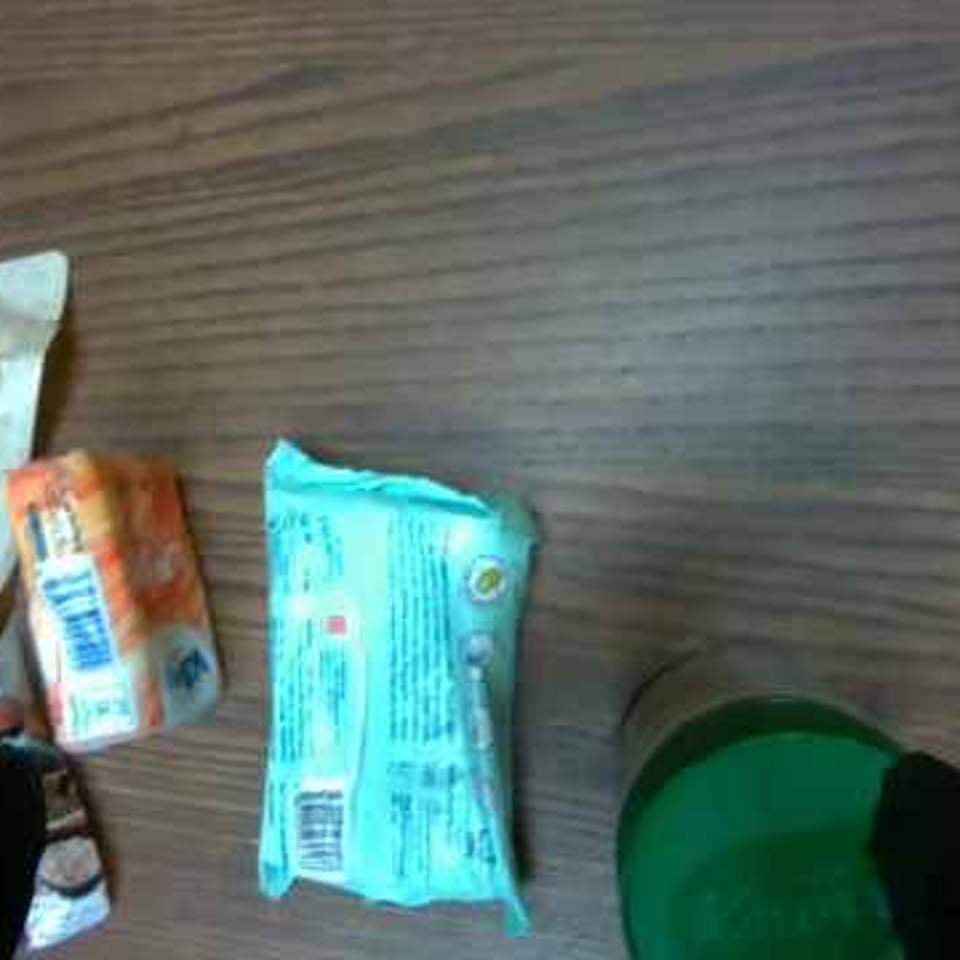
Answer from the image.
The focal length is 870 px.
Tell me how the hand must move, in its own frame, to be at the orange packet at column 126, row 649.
Left 8.6 cm, down 5.9 cm, forward 10.8 cm
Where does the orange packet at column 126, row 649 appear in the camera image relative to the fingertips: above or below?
Above
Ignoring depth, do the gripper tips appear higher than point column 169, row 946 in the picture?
Yes
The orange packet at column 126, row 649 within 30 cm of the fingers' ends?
Yes
